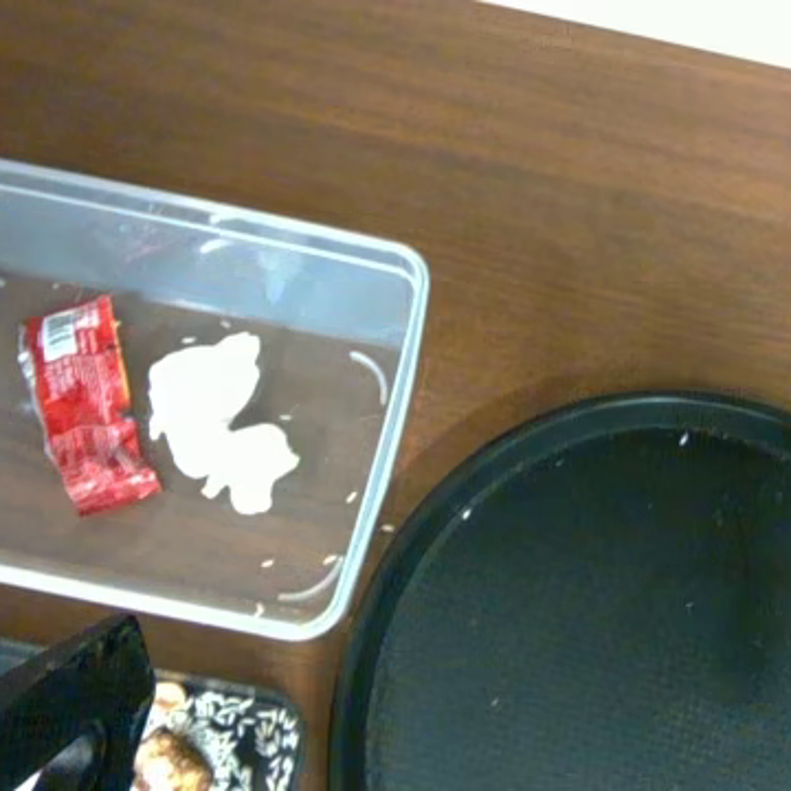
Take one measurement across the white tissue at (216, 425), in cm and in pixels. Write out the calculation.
Physical size ~ 9.5 cm
Opposite edges: (190, 348), (247, 514)
Size in pixels = sqrt((247 - 190)**2 + (514 - 348)**2) = 176 px
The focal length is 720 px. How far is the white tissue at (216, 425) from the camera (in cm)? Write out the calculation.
Distance from the camera = focal length * physical size / size in pixels = 720 * 9.5 / 176 = 38.9 cm
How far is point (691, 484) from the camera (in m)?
0.410
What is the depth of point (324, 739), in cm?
35.1
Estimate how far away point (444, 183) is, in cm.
48.3
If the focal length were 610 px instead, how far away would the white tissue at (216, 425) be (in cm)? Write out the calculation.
Distance from the camera = focal length * physical size / size in pixels = 610 * 9.5 / 176 = 32.9 cm
